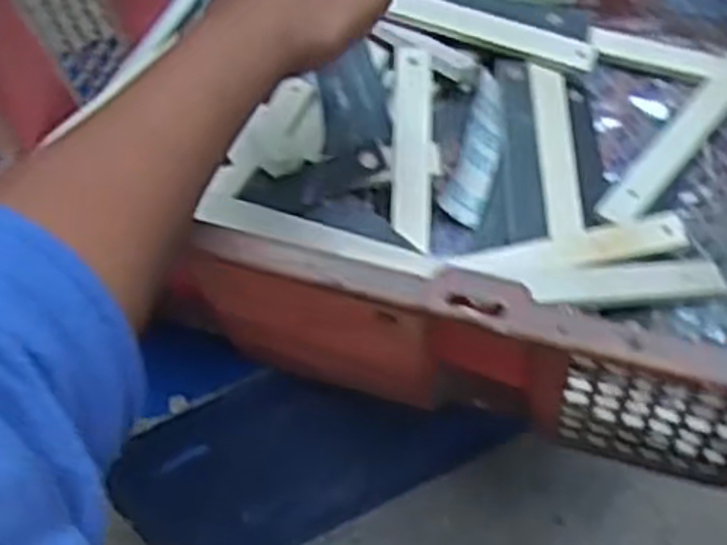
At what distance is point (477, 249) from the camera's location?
585 millimetres

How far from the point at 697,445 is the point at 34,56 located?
0.420 m

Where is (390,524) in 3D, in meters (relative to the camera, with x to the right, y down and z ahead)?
(0.022, 0.198, 0.811)

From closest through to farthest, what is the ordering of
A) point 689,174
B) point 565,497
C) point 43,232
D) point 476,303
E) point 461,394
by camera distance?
point 43,232
point 476,303
point 461,394
point 689,174
point 565,497

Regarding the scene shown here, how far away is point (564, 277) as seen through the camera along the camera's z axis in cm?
55.6

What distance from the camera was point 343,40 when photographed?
0.424 meters

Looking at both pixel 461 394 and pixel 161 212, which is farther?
pixel 461 394

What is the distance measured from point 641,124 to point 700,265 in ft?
0.378

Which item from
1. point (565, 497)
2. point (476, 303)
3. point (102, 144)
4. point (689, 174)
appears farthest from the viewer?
point (565, 497)

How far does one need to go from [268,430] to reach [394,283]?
246 mm

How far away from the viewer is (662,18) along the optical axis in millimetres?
656

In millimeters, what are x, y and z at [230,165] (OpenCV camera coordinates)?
(-78, -63, 592)

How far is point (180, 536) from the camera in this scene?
2.315 feet

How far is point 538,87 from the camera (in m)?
0.615

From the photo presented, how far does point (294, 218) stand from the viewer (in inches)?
21.12

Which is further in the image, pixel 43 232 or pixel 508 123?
pixel 508 123

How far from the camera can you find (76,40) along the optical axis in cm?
62.9

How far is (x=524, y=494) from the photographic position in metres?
0.813

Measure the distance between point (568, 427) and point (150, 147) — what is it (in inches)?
10.40

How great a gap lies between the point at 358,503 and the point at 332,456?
12.4 centimetres

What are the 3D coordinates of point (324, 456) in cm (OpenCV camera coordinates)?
(-2.6, 12.4, 69.6)

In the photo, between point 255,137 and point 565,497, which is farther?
point 565,497

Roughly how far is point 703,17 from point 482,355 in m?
0.311
